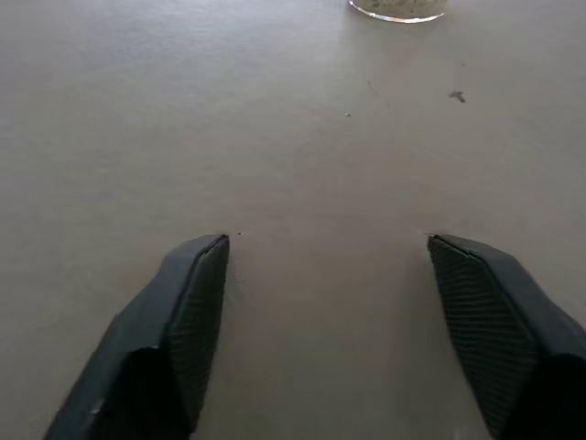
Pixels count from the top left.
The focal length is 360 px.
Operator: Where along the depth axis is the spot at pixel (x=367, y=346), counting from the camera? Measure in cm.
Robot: ~9.1 cm
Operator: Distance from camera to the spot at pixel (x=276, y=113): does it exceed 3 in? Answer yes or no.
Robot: Yes
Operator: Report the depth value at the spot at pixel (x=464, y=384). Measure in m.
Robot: ~0.085 m
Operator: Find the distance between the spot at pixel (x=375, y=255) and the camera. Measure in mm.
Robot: ~107 mm
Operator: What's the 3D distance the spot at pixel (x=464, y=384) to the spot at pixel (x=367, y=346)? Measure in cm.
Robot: ~2.3 cm
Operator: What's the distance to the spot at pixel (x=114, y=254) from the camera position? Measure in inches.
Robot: ~4.0 in
